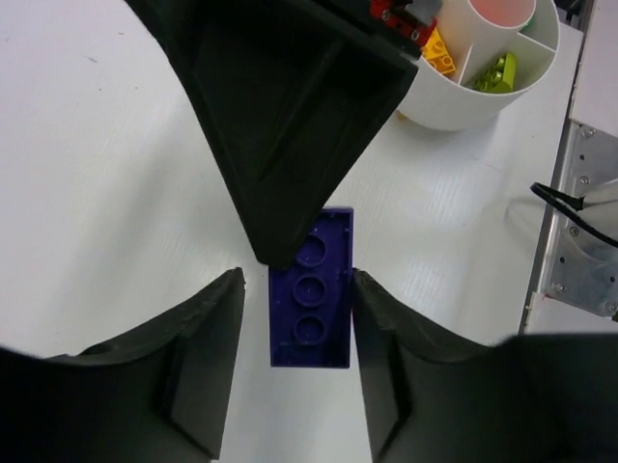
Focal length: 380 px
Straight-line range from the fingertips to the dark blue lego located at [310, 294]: 9 mm.
